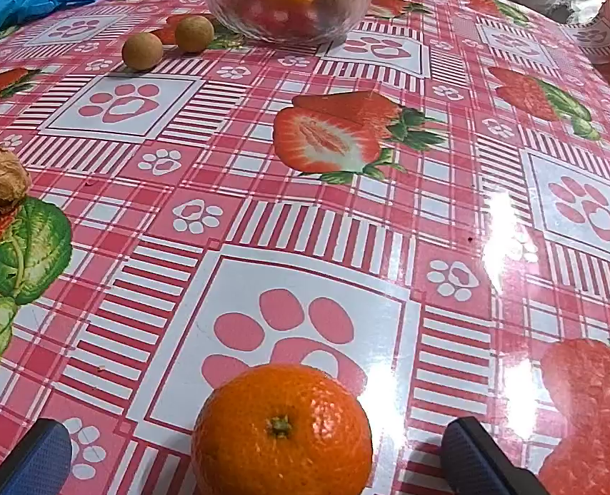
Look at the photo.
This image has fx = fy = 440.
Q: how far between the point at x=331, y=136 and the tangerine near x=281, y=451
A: 0.157 meters
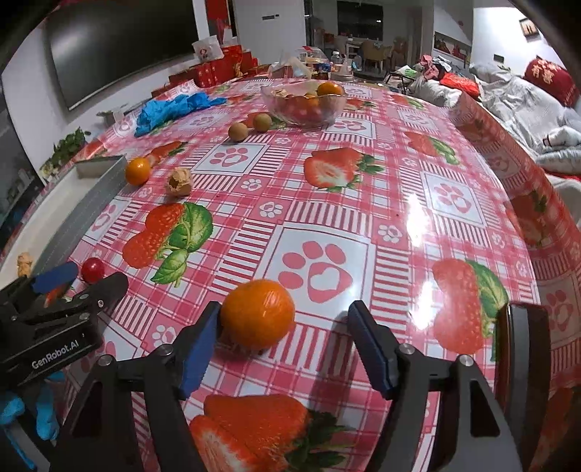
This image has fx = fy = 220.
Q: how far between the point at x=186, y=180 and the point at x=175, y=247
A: 0.068 meters
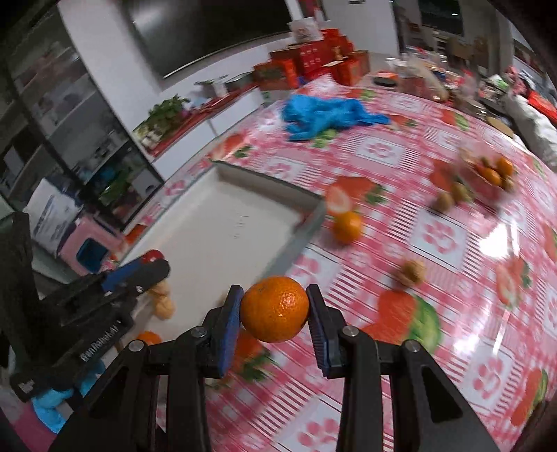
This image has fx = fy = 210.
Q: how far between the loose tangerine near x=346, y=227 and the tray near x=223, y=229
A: 0.161 meters
